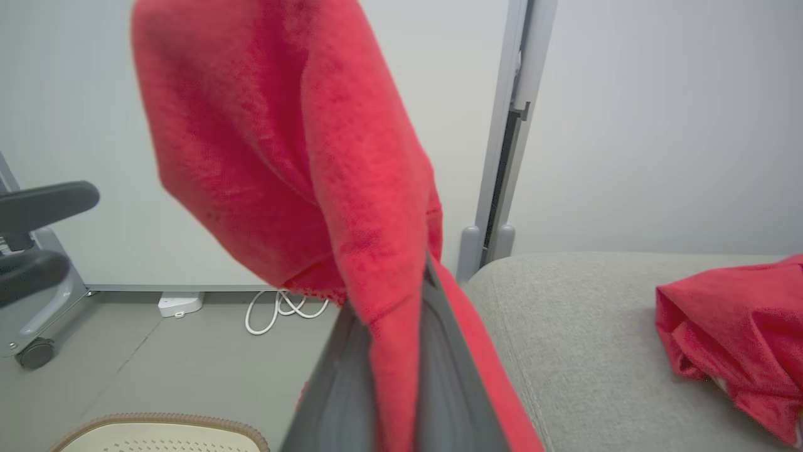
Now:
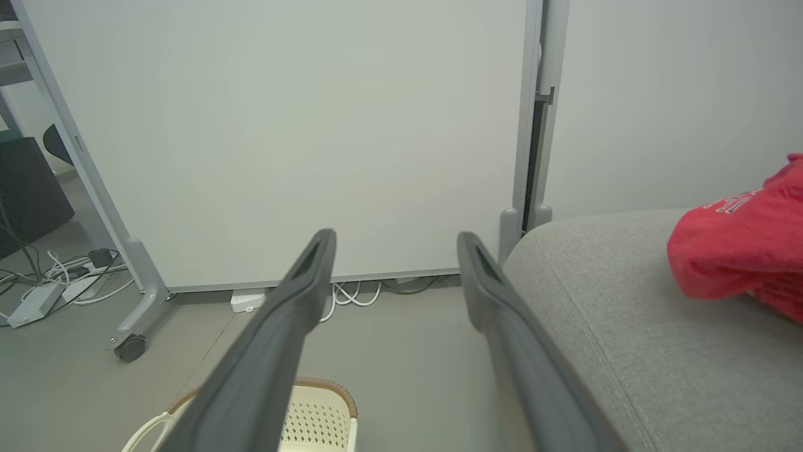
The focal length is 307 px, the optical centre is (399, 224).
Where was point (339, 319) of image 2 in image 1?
[277, 332]
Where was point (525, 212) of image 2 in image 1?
[487, 231]
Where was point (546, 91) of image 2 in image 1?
[520, 106]
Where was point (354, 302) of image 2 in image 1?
[298, 313]
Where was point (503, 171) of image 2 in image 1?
[468, 187]
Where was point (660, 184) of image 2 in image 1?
[627, 213]
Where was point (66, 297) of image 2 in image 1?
out of view
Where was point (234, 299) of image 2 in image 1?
[163, 301]
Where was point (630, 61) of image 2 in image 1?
[612, 82]
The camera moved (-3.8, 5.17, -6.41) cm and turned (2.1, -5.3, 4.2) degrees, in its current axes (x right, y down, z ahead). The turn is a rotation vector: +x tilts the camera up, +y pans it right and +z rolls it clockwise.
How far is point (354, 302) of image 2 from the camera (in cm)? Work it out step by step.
In image 1: (298, 313)
Lens distortion: small
Without the rotation = (298, 313) rotated by (-2.1, 5.3, -4.2) degrees = (335, 329)
Parallax in y = 329 − 302 = 27 px
Pixels from centre = 329 − 224 = 105 px
Depth = (focal length × move down − pixels from centre × move ahead) / parallax = (307 × 5.17 − 105 × (-6.41)) / 27 = (1587.19 − (-673.05)) / 27 = 2260.24 / 27 = 83.7 cm
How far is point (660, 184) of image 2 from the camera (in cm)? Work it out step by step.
In image 1: (627, 213)
Lens distortion: too large to triangulate
Estimated depth ≈ 67.8 cm
